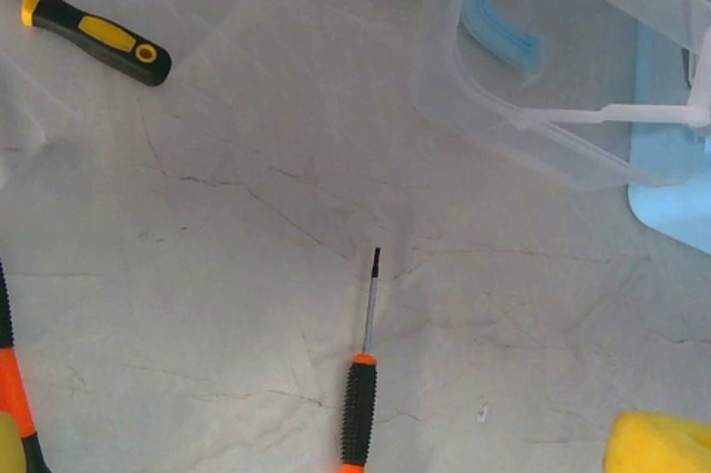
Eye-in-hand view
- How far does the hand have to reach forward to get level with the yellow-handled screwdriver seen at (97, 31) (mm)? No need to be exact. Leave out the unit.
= 177
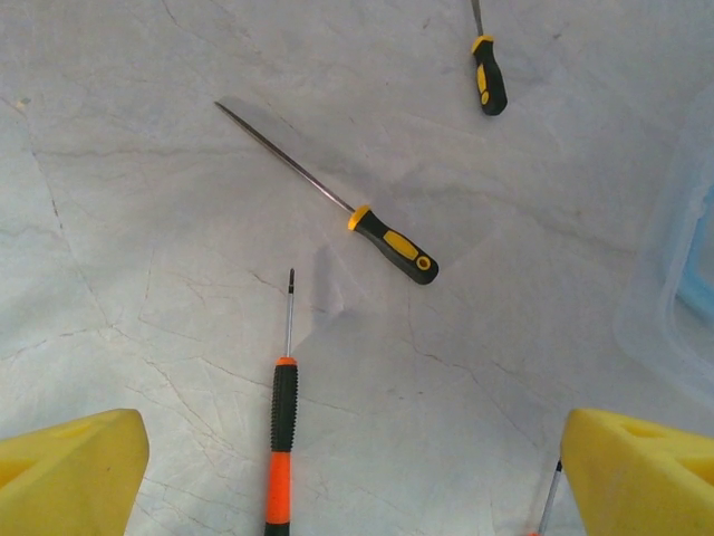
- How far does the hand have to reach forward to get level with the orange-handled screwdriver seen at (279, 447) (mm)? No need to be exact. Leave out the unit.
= 87
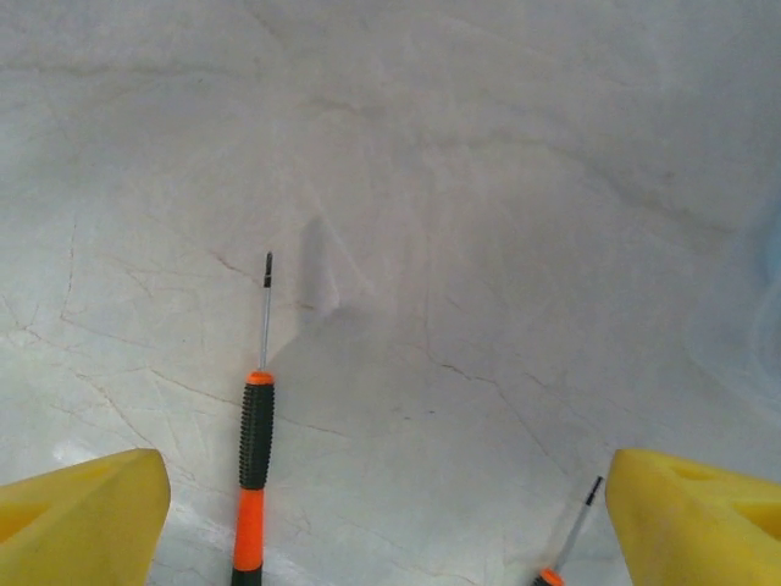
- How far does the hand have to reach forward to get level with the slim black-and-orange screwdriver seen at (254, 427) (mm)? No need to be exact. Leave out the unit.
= 80
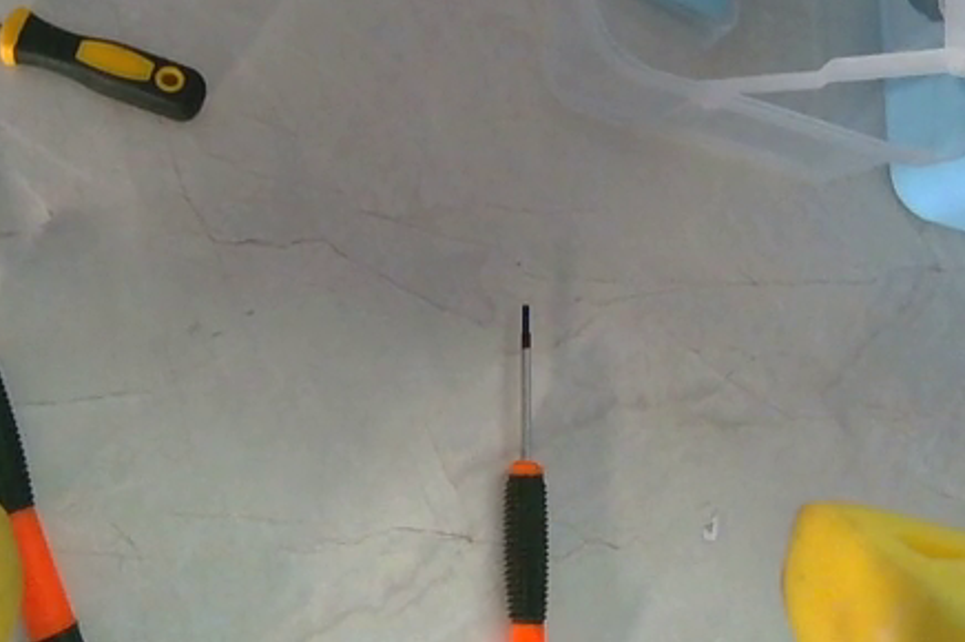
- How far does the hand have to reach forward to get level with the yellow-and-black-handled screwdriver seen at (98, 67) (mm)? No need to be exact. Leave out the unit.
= 183
